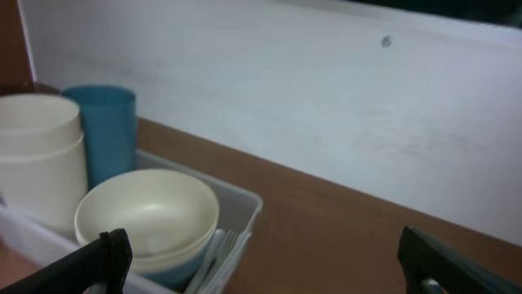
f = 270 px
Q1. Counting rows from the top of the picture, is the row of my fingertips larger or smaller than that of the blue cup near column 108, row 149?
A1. larger

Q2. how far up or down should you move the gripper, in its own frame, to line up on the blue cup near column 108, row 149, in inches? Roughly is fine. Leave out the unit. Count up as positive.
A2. -3

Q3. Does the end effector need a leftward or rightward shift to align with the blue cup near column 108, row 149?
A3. left

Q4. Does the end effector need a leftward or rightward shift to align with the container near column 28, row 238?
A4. left

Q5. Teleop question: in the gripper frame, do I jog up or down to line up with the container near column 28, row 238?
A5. down

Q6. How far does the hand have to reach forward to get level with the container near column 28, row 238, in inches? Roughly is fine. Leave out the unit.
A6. 6

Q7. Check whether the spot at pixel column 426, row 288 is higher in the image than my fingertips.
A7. no

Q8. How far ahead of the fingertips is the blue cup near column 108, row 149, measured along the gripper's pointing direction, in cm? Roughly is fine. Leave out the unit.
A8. 25

